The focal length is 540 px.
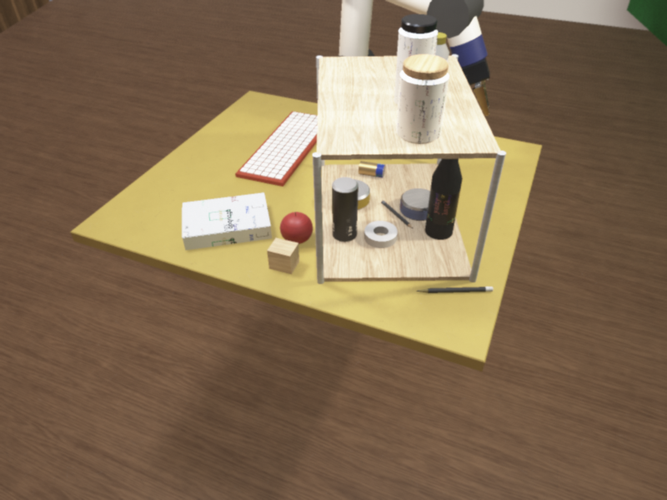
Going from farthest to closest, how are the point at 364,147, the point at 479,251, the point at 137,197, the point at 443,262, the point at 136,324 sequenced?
the point at 136,324 → the point at 137,197 → the point at 443,262 → the point at 479,251 → the point at 364,147

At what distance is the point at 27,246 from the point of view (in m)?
2.442

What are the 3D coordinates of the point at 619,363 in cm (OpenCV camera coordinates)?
(103.0, 40.9, 192.4)

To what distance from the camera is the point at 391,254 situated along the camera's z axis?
110.0cm

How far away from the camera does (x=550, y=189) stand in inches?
108.67

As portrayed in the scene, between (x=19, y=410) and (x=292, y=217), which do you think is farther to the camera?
(x=19, y=410)

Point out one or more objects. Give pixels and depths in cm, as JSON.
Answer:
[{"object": "can", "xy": [414, 203], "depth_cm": 117.5}, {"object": "block", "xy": [283, 256], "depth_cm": 104.6}, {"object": "keyboard", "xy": [282, 151], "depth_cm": 140.4}]

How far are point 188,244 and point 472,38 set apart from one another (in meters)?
0.766

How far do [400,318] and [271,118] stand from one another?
0.846 m

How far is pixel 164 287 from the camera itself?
2.236 m

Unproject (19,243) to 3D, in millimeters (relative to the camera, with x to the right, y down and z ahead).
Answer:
(-1441, -29, 2456)

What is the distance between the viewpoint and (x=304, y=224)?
110.5 cm

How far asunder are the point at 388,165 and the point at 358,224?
0.257 meters

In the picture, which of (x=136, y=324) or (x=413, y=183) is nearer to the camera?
(x=413, y=183)

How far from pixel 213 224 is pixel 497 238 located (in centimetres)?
60.9

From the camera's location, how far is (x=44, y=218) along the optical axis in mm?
2598

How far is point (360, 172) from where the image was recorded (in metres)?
1.314

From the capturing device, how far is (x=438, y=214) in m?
1.094
